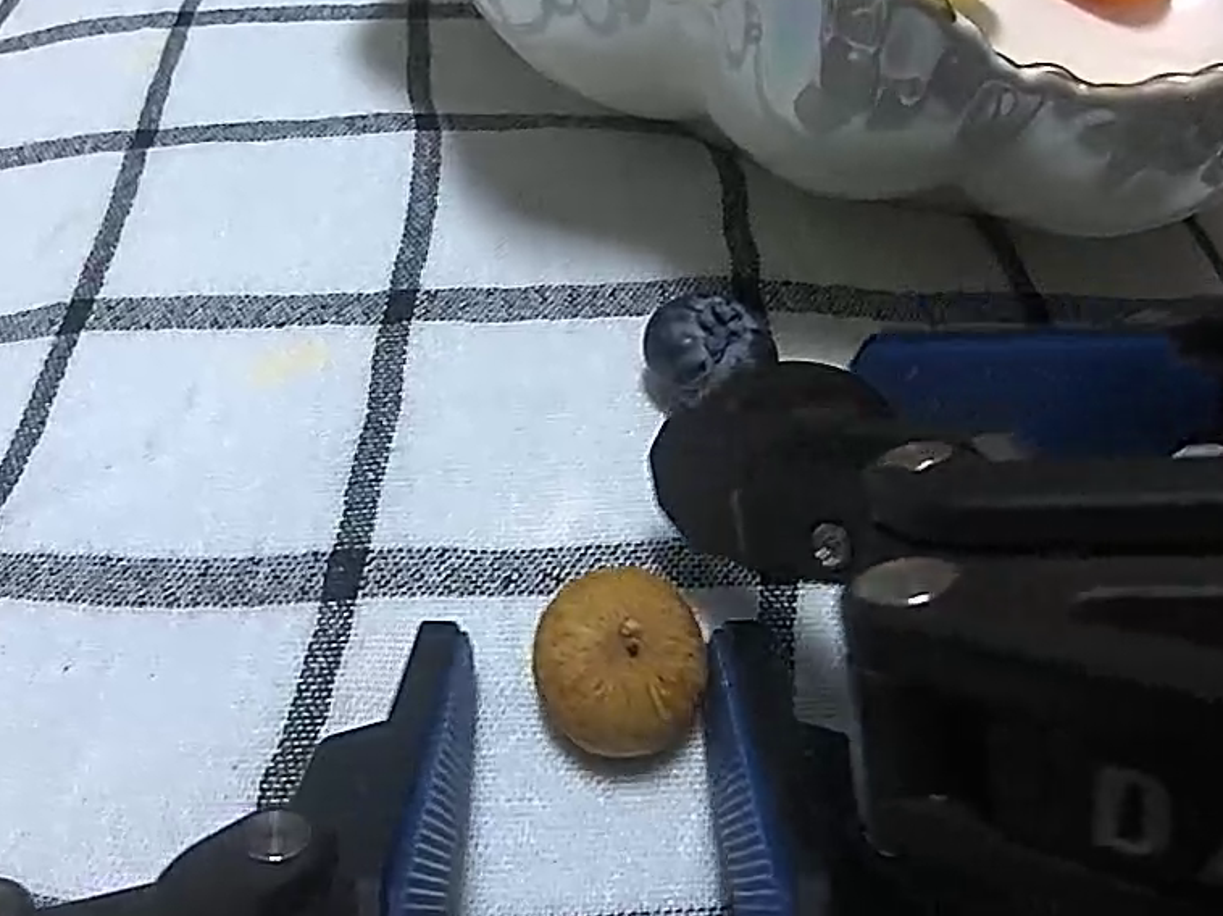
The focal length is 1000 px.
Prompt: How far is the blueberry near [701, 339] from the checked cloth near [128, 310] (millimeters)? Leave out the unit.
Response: 100

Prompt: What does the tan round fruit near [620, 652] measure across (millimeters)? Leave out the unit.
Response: 20

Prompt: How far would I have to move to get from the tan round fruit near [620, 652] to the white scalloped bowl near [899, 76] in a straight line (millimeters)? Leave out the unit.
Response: 84

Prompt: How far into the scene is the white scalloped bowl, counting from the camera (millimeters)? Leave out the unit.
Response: 127

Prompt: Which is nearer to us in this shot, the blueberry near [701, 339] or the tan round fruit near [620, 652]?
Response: tan round fruit

